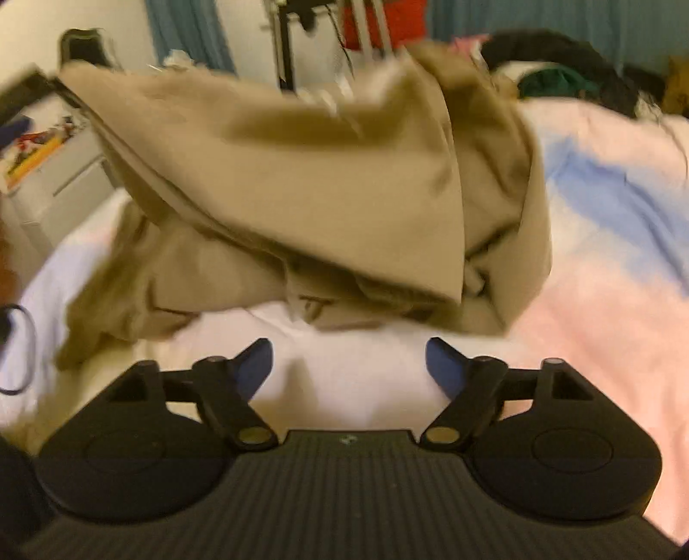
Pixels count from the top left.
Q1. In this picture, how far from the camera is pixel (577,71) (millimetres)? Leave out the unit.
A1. 698

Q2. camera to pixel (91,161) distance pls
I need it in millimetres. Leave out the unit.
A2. 885

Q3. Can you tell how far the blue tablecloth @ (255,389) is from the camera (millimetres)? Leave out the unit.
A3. No blue tablecloth in view

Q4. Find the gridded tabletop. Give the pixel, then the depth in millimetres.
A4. Can't see any gridded tabletop

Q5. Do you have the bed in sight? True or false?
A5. True

